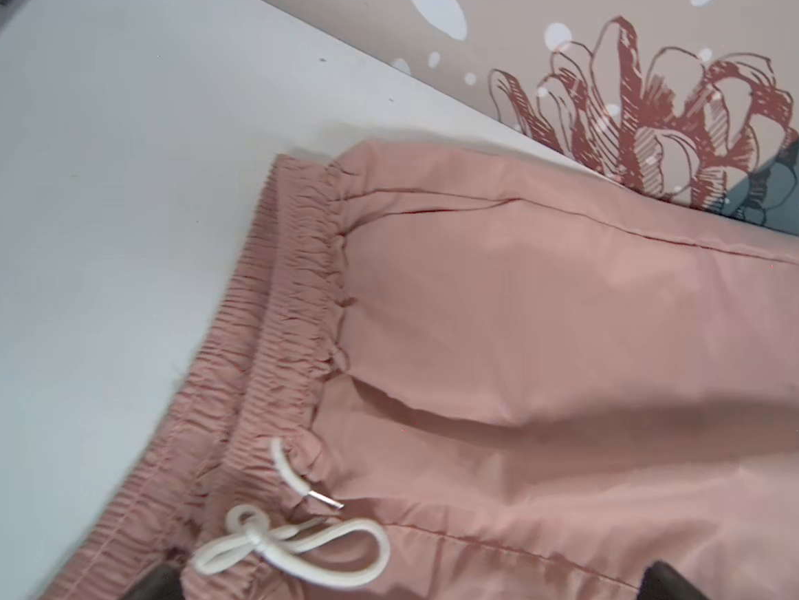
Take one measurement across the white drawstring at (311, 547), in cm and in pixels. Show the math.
Real size ≈ 8.5 cm
Endpoints: (218, 538), (389, 556)
Size in pixels = √((389 − 218)² + (556 − 538)²) = 172 px
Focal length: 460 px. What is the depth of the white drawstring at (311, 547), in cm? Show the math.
Depth = focal length × real size ÷ size in pixels = 460 × 8.5 ÷ 172 = 22.7 cm
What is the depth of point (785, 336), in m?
0.39
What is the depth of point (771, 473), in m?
0.33
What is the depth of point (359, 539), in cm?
24.1
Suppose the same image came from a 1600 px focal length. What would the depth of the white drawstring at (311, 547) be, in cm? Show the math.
Depth = focal length × real size ÷ size in pixels = 1600 × 8.5 ÷ 172 = 79.1 cm
